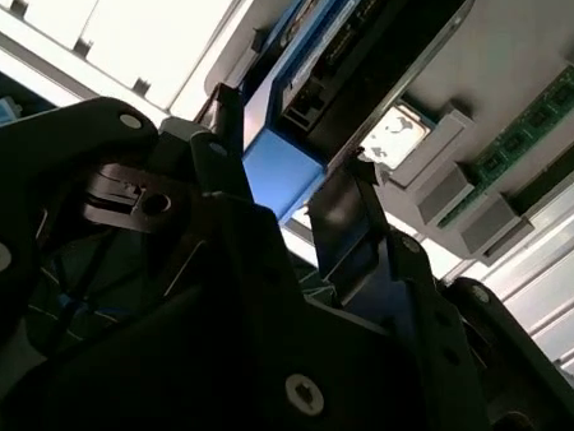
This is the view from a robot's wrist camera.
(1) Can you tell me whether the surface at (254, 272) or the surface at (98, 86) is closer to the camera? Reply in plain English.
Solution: In this photo, of the surface at (254, 272) and the surface at (98, 86), the one closer to the camera is the surface at (254, 272).
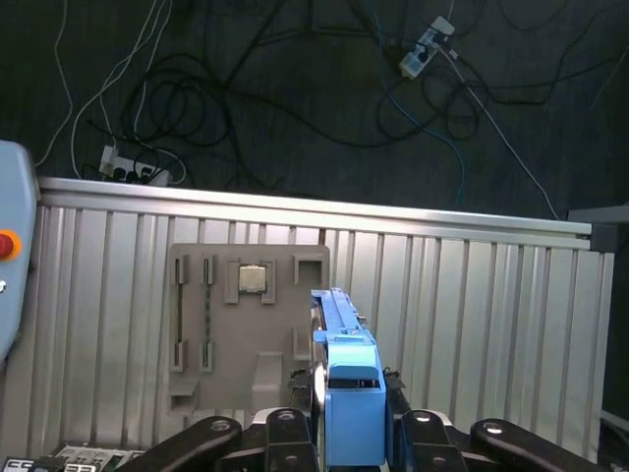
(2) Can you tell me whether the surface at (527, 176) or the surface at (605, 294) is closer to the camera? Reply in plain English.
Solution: In this photo, of the surface at (527, 176) and the surface at (605, 294), the one closer to the camera is the surface at (605, 294).
